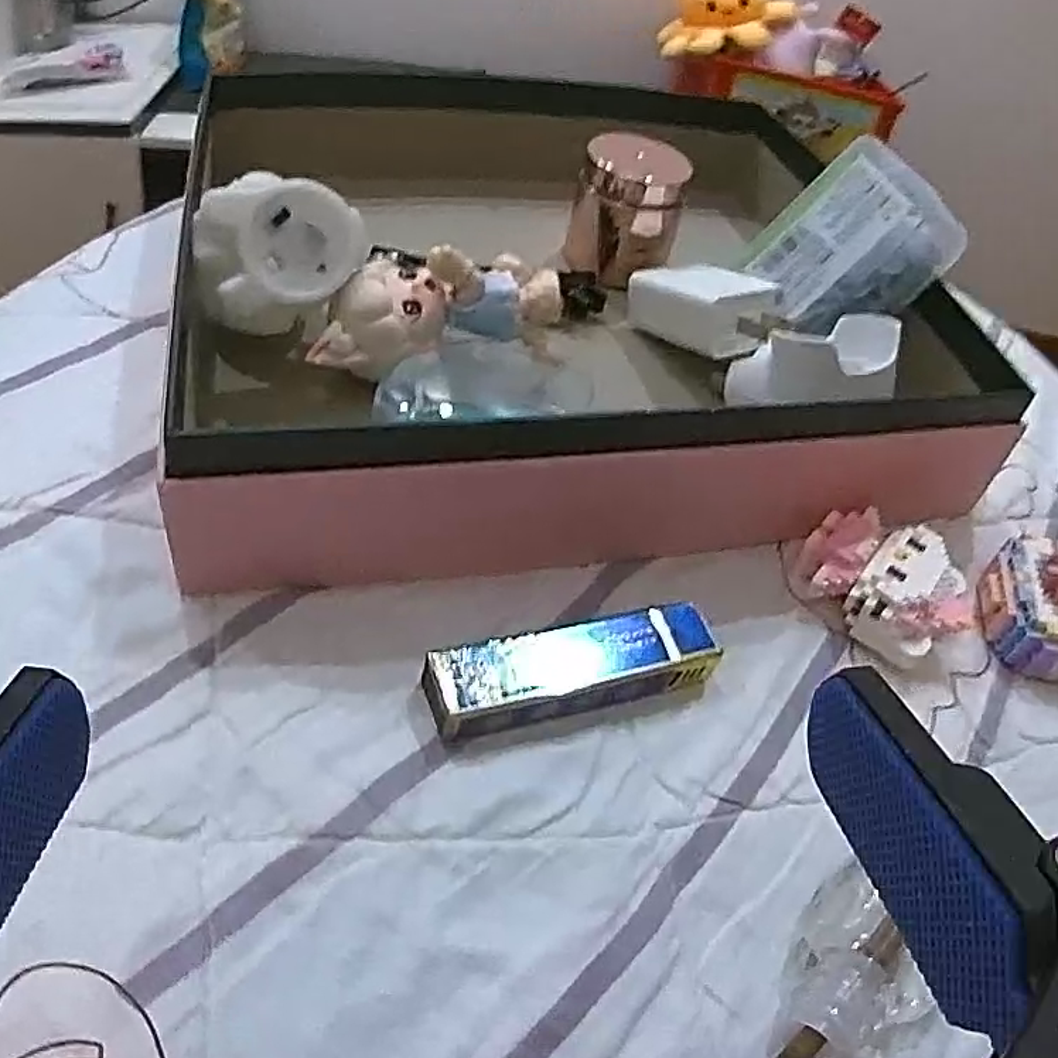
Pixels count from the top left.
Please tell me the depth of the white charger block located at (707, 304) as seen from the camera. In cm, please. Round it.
30
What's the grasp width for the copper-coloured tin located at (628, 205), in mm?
44
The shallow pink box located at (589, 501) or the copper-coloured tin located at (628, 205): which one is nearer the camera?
shallow pink box
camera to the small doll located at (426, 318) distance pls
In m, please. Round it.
0.28
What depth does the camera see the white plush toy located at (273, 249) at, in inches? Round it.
10
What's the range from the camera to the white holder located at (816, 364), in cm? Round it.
25
